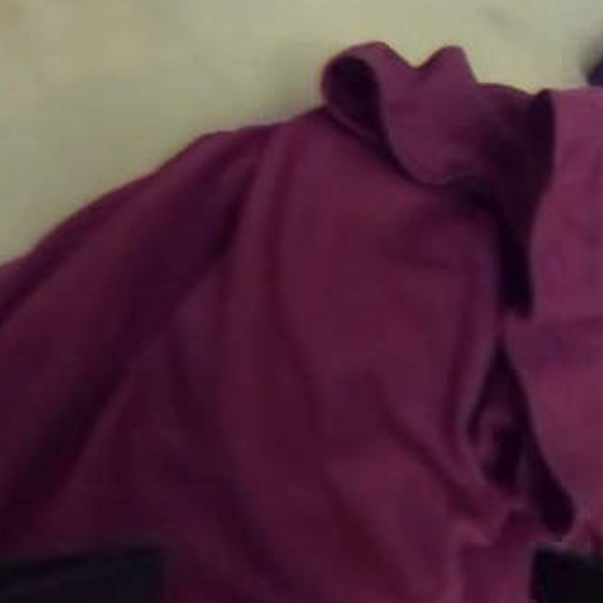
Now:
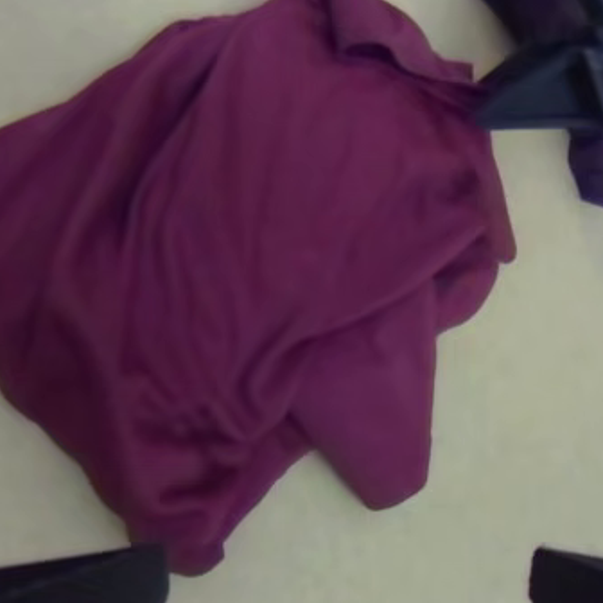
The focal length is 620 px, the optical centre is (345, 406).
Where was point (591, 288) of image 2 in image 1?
out of view
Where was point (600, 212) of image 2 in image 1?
out of view
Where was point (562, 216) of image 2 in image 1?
out of view
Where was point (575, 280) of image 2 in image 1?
out of view
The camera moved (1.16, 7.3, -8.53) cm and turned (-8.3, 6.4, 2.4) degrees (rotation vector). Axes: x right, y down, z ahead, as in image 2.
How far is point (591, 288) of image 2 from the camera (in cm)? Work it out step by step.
In image 1: out of view, so can't triangulate
Depth by eye ≈ 47.9 cm
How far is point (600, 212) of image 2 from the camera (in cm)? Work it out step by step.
In image 1: out of view, so can't triangulate
Depth by eye ≈ 51.1 cm
